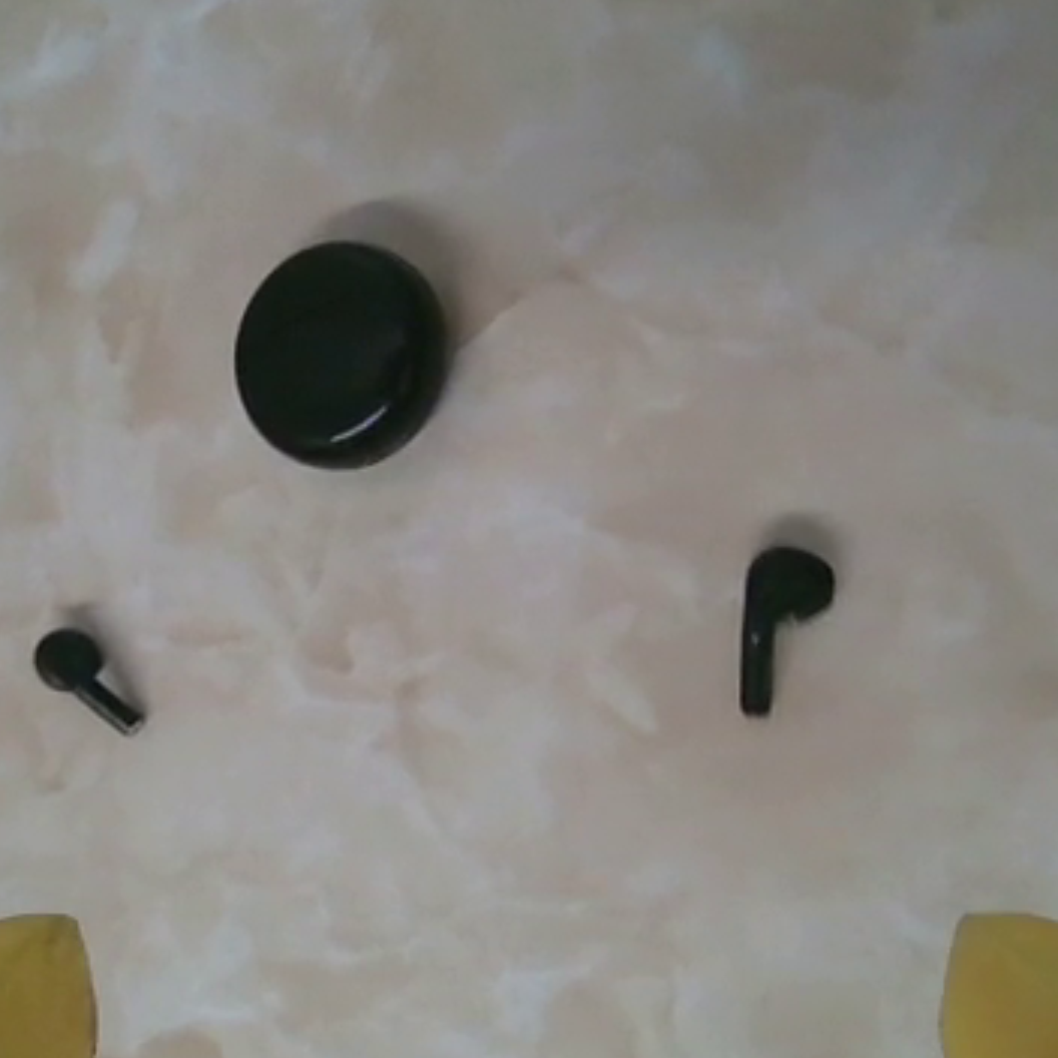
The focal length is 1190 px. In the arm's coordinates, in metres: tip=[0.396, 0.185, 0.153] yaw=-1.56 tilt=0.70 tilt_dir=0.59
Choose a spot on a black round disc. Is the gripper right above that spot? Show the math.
Black round disc: pixel (341, 335)
Going straight down, the gripper lands at: (830, 799)
Gap right in the image ≈ -0.092 m
Gap up in the image ≈ 0.094 m
Image right, in the arm's axes = (cos(yaw), sin(yaw)) = (cos(-1.56), sin(-1.56)) = (0.011, -1.000)
Image up, in the arm's axes = (-sin(yaw), cos(yaw)) = (1.000, 0.011)
Move = gap right × image right + gap up × image up = -0.092 × (0.011, -1.000) + 0.094 × (1.000, 0.011) = (0.093, 0.093) m
New position = tip + move = (0.396, 0.185) + (0.093, 0.093) = (0.489, 0.278) m
Length of the move = √(0.093² + 0.093²) = 0.132 m
Lined up (within 0.02 m)? 0.132 ≥ 0.02, so no
